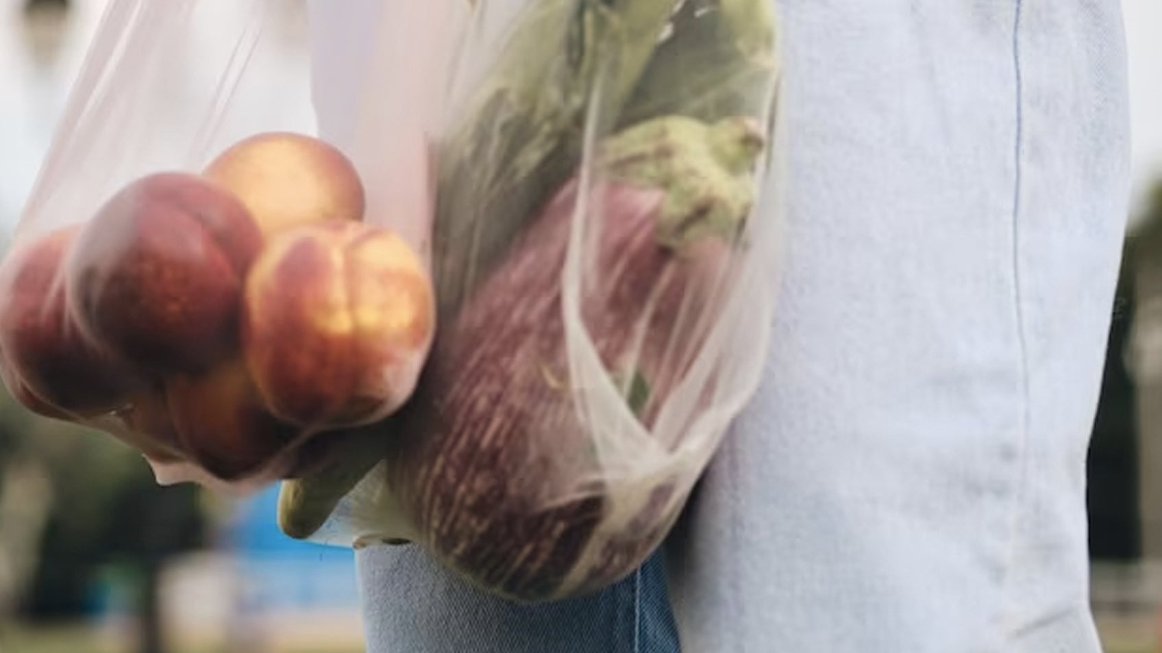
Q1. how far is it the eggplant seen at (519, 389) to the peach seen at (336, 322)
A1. Approx. 0.07 metres.

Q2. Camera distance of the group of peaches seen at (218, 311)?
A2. Approx. 1.21 metres.

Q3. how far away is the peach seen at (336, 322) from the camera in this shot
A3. Approx. 1.19 metres.

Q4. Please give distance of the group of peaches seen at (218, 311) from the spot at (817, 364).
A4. Approx. 0.23 metres.

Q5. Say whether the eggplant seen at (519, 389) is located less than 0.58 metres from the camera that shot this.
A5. No.

